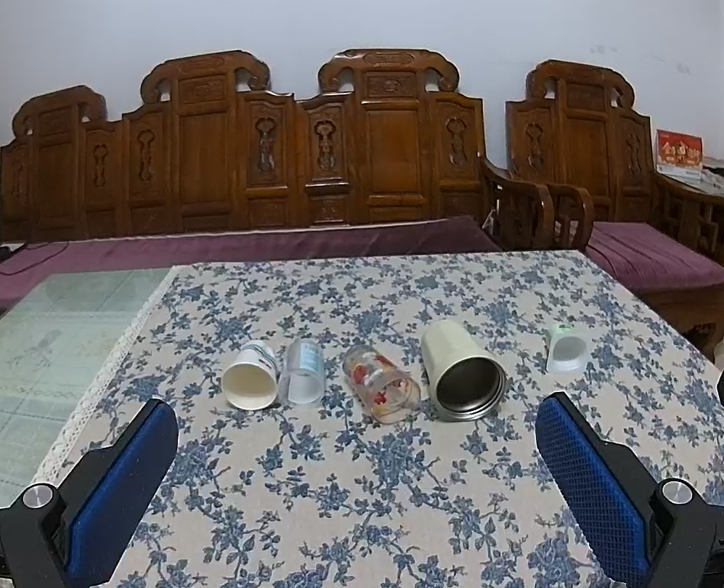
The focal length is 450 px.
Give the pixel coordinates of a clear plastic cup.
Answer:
[303,373]

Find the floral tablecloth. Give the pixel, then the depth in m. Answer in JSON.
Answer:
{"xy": [359, 507], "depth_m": 0.409}

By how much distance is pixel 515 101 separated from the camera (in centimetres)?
157.1

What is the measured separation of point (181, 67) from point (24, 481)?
1.551 m

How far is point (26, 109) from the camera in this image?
144.0cm

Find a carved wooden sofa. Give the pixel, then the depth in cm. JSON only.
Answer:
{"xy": [243, 173], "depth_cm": 157.6}

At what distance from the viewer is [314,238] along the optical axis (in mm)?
1467

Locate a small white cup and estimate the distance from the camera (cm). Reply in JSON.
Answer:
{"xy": [564, 348], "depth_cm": 59.1}

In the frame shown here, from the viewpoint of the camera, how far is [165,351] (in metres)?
0.661

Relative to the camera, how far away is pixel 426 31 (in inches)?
57.69

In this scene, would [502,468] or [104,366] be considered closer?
[502,468]

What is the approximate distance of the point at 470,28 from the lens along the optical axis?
1.461 m

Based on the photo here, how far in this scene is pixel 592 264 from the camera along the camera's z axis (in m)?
0.957

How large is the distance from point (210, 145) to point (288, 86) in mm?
370

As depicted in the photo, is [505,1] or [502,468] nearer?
[502,468]

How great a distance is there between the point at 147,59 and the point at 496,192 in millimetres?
1437

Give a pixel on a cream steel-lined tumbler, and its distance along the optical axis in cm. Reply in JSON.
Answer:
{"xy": [461, 371], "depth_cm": 51.9}

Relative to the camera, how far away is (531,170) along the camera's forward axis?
1.613 m

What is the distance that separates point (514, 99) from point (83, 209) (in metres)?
1.815

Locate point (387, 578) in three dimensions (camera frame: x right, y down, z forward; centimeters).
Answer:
(2.3, 25.1, 33.5)

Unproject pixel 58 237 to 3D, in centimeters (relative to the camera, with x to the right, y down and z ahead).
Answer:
(-130.6, -22.8, 158.9)

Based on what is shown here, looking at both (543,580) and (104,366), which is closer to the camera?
(543,580)

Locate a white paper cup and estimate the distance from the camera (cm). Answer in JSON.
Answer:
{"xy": [250, 374], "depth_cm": 53.6}
